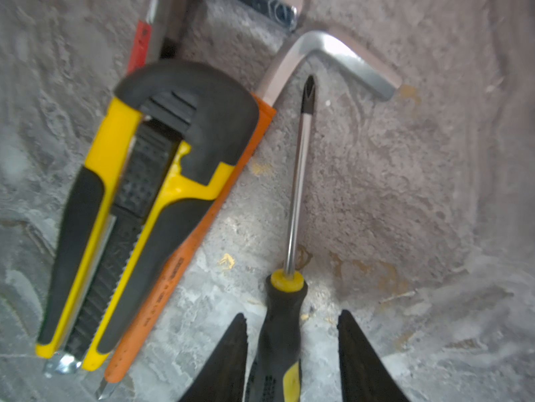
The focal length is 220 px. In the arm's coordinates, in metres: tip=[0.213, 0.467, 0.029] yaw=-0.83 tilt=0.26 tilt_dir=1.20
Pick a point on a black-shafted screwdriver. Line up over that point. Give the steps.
Black-shafted screwdriver: at (276, 372)
Going straight down, the gripper lands at: (290, 300)
Offset right in the picture ≈ -0.003 m
Offset up in the picture ≈ -0.017 m
Picture right, in the arm's axes = (cos(yaw), sin(yaw)) = (cos(-0.83), sin(-0.83)) = (0.675, -0.738)
Picture up, in the arm's axes = (-sin(yaw), cos(yaw)) = (0.738, 0.675)
Move = offset right × picture right + offset up × picture up = -0.003 × (0.675, -0.738) + (-0.017) × (0.738, 0.675) = (-0.015, -0.009) m
Target = tip + move = (0.213, 0.467) + (-0.015, -0.009) = (0.198, 0.458) m
Distance to move = √((-0.015)² + (-0.009)²) = 0.017 m
Lined up before moving (within 0.02 m)? 0.017 < 0.02, so yes
